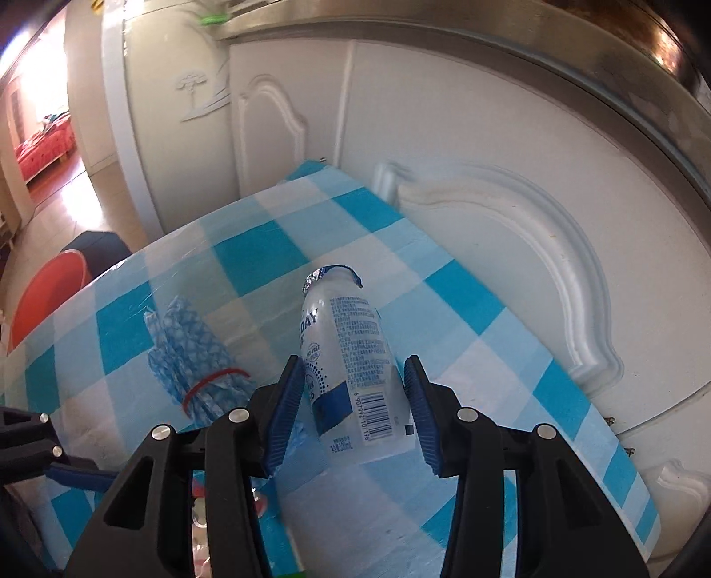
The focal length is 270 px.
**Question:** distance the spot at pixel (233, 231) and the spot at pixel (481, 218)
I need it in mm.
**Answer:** 192

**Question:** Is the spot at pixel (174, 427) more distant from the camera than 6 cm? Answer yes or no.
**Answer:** Yes.

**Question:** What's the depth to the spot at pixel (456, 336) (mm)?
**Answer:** 170

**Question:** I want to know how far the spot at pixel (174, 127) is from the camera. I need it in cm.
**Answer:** 45.8

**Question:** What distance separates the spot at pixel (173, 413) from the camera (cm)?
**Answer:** 11.4

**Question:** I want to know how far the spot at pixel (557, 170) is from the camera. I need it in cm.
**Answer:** 12.2

